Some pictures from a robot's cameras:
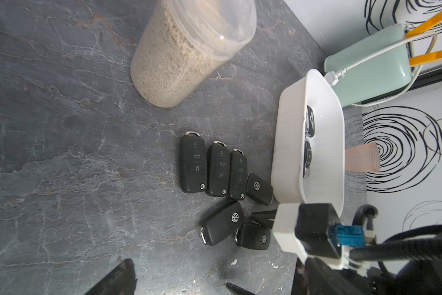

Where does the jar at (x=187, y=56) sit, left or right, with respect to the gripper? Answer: left
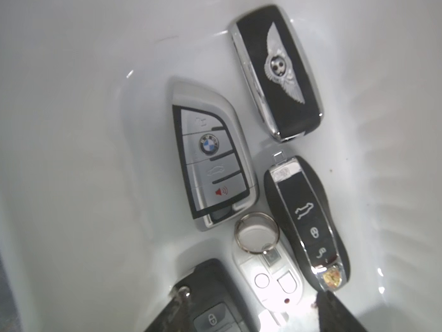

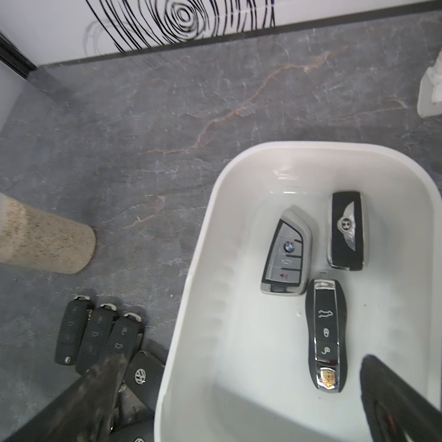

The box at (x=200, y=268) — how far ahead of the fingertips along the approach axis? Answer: 4.0 inches
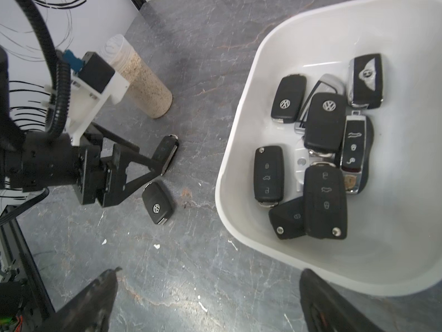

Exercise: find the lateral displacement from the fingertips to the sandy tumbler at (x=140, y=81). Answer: 4.4 inches to the left
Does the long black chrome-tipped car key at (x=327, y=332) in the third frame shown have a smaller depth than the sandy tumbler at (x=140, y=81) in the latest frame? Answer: yes
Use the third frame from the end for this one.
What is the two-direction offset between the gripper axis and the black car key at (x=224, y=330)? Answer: 0.6 inches to the left, 1.5 inches down
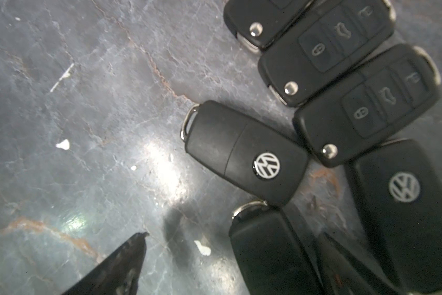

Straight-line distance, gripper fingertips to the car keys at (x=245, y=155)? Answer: 1.7 inches
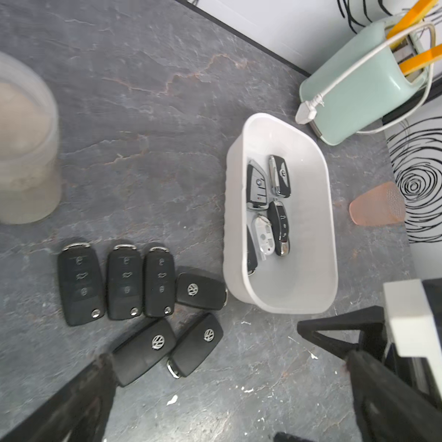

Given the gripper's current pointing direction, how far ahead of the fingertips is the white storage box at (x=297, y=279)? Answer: 9.7 inches
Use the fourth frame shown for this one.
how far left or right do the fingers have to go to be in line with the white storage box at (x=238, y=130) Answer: 1.3 inches to the right
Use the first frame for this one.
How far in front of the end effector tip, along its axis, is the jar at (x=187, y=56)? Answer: 3.4 inches
